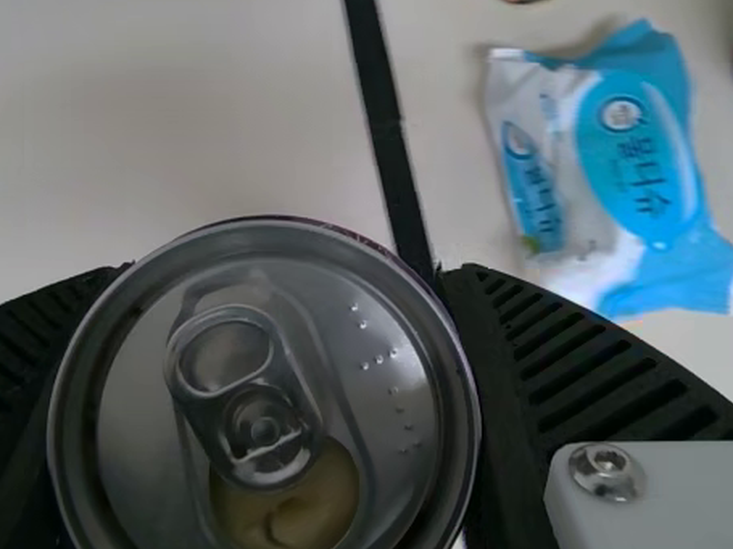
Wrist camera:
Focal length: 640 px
Between the spot at (282, 63) and the spot at (369, 314), the nearer to the camera turns out to be the spot at (369, 314).
The distance from the can at (266, 412) to the spot at (282, 63) is 11.2 in.
Along the camera's viewing axis, the can at (266, 412) is 3.1 in out.
